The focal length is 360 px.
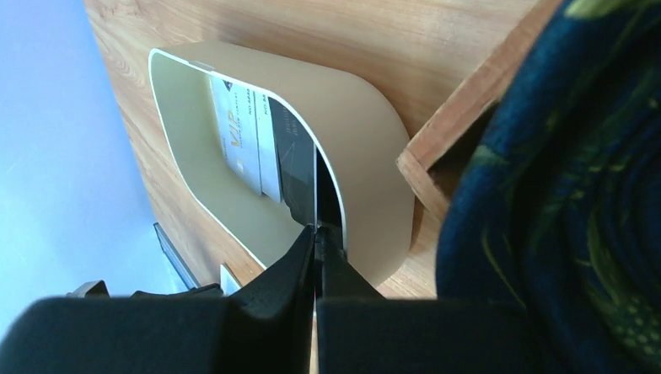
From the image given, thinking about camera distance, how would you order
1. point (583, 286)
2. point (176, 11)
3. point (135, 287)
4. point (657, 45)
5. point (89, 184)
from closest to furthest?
point (657, 45) → point (583, 286) → point (176, 11) → point (89, 184) → point (135, 287)

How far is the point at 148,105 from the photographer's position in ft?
1.496

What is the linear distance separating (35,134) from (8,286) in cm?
31.2

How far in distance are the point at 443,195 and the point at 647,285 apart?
0.036 metres

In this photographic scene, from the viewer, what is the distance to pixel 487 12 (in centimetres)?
10.0

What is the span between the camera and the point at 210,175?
26.5 cm

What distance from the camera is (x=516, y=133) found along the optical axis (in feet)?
0.142

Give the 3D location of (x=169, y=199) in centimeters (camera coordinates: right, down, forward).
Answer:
(-25.8, 2.0, 58.0)

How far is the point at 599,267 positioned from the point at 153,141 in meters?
0.546

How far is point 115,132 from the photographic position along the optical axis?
676 mm

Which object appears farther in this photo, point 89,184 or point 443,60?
point 89,184

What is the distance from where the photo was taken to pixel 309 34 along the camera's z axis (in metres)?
0.162

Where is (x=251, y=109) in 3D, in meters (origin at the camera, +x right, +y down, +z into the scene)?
(-0.047, -0.046, 0.216)

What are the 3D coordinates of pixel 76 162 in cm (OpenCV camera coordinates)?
(-46.4, -4.4, 66.0)

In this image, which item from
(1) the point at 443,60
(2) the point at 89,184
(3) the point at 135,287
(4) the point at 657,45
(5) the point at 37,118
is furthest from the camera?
(3) the point at 135,287

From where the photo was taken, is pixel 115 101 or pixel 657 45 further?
pixel 115 101

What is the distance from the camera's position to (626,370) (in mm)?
58

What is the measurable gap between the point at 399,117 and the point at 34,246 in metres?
0.811

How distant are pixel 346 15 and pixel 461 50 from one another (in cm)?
5.2

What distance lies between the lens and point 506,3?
0.095m

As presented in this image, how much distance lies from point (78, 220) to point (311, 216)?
2.319ft

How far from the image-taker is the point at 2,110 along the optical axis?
562mm

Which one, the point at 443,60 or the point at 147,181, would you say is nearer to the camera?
the point at 443,60
